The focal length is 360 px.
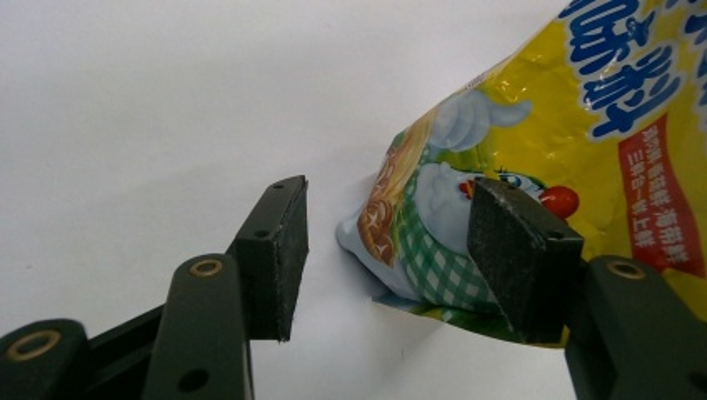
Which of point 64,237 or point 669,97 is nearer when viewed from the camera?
point 669,97

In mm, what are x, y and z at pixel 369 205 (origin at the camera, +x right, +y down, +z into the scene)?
(7, 2, 153)

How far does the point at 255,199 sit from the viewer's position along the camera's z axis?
164 millimetres

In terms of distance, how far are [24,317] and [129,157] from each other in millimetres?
66

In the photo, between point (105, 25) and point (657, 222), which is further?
point (105, 25)

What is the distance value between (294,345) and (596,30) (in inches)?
5.92

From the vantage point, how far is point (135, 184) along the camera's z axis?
14.6 cm

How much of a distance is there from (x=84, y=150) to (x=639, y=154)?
18.6 cm

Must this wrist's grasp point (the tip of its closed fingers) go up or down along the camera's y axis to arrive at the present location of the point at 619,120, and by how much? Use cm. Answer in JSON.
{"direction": "up", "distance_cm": 2.3}

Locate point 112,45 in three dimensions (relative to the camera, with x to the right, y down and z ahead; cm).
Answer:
(-11.1, -7.1, 16.6)

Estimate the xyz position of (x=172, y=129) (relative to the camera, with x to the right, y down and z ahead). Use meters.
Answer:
(-0.081, -0.032, 0.161)

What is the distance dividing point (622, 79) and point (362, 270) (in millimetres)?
120

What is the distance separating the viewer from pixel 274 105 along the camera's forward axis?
0.19 m

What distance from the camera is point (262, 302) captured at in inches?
2.99

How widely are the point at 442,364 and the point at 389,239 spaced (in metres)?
0.07

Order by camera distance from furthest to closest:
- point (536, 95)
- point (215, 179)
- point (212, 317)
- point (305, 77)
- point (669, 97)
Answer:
point (305, 77) → point (215, 179) → point (536, 95) → point (669, 97) → point (212, 317)

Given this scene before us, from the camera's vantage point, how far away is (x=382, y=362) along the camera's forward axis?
6.18 inches

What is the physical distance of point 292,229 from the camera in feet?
0.29

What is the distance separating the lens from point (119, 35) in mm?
169

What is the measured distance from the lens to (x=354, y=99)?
21.2cm

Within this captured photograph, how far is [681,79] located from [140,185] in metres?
0.18

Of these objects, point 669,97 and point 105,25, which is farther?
point 105,25

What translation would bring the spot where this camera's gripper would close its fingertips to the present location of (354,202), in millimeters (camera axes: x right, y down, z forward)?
(-9, -1, 73)

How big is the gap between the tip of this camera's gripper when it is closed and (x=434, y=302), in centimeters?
3.9

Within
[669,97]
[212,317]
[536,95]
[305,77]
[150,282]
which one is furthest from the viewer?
[305,77]

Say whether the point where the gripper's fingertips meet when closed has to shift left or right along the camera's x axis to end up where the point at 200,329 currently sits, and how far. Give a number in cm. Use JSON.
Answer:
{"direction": "left", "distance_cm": 3.3}

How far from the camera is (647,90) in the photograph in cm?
9.1
